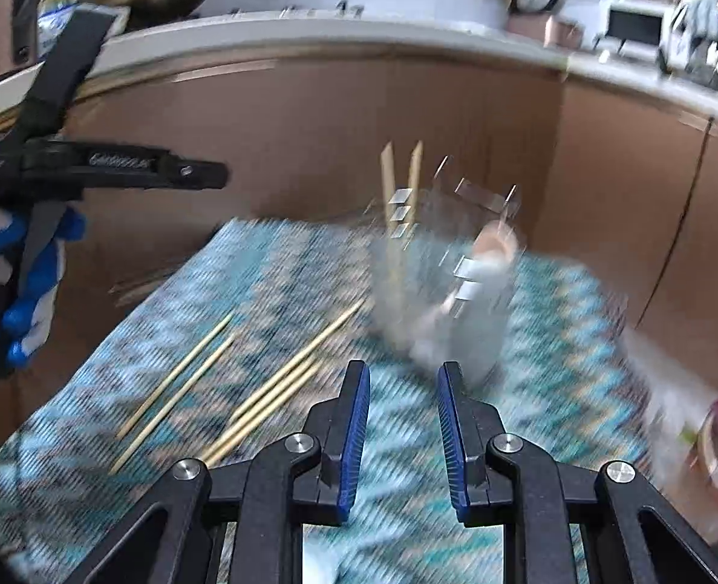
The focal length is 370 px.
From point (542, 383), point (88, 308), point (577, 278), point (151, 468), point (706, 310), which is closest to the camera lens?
point (151, 468)

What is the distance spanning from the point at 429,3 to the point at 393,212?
4.063ft

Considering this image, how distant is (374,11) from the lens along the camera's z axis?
100.3cm

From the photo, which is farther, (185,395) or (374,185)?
(374,185)

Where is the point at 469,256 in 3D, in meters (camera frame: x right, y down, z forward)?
(0.078, -0.025, 0.255)

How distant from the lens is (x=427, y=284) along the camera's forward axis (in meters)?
0.291

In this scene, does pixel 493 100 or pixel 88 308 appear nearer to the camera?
pixel 88 308

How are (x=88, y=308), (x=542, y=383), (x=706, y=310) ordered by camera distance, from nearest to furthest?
(x=542, y=383), (x=88, y=308), (x=706, y=310)

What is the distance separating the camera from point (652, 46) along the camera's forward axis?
832 millimetres

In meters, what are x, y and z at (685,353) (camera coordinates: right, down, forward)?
(0.906, 0.188, 0.739)

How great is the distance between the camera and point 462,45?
62.1 cm

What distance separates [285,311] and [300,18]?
44.7cm

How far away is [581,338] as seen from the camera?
36.6 cm

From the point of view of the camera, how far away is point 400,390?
0.329 m

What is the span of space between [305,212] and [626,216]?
0.842m

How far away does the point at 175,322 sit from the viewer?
16.18 inches

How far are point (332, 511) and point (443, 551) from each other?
20.6cm

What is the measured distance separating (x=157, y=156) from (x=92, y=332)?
574 millimetres

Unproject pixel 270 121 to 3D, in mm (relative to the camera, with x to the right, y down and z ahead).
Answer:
(-152, -274, 554)

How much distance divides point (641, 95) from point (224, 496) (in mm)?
1076

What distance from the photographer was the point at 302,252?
0.526 m

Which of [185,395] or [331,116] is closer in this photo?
[185,395]

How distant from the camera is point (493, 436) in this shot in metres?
0.077
